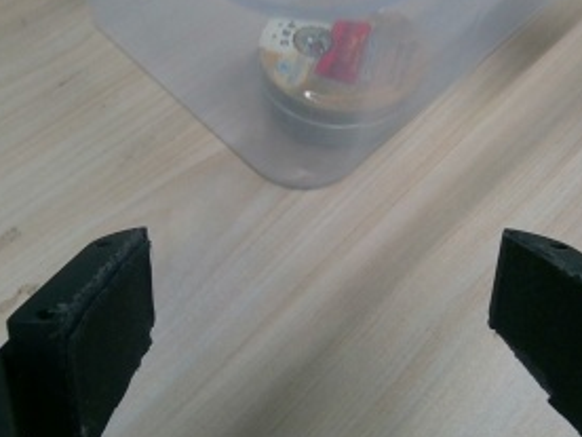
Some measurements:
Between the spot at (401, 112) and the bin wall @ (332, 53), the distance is 4.3 cm.
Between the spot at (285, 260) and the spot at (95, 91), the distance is 12.5 cm.
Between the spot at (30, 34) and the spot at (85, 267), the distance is 21.2 cm.
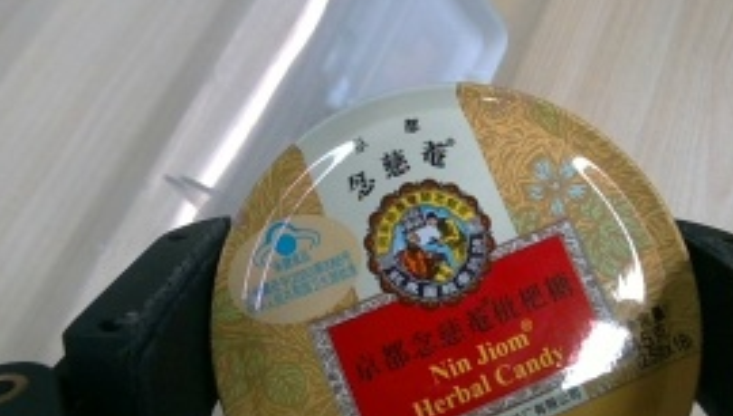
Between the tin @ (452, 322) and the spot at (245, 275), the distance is 2.8 cm.
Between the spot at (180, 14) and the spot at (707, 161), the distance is 22.9 cm.
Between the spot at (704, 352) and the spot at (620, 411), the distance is 1.8 cm.
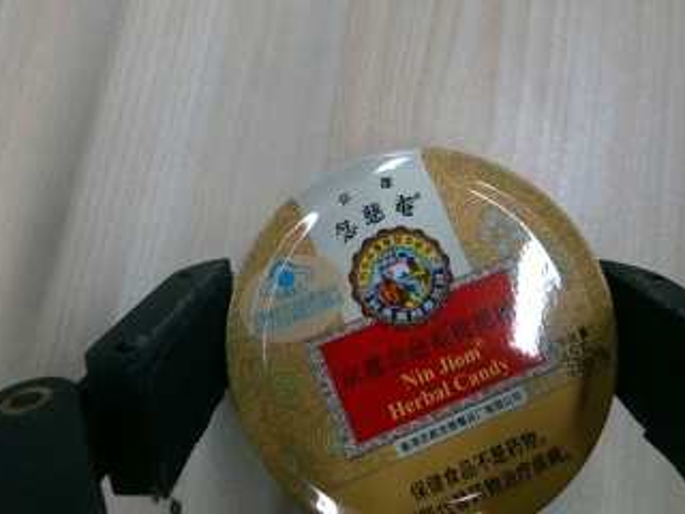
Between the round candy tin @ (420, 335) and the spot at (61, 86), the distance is 10.7 cm.
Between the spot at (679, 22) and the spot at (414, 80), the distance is 7.3 cm.
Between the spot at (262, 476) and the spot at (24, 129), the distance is 9.9 cm.
